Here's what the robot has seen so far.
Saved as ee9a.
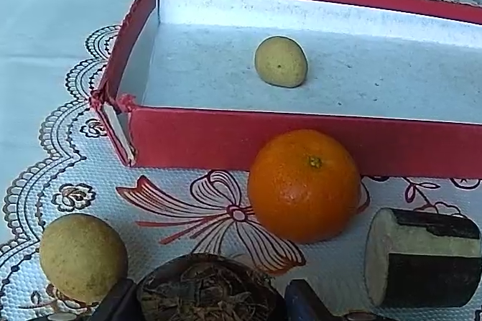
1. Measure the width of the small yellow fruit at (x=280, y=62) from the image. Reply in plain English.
The small yellow fruit at (x=280, y=62): about 3 centimetres.
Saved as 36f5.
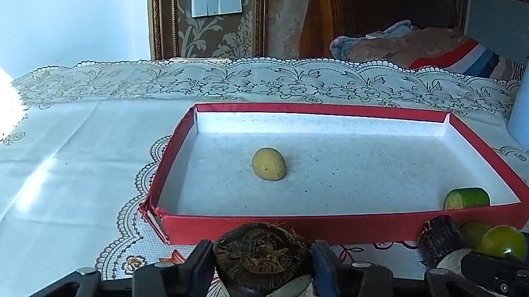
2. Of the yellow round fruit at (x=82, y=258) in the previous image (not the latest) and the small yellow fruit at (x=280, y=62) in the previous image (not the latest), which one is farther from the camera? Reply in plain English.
I think the small yellow fruit.
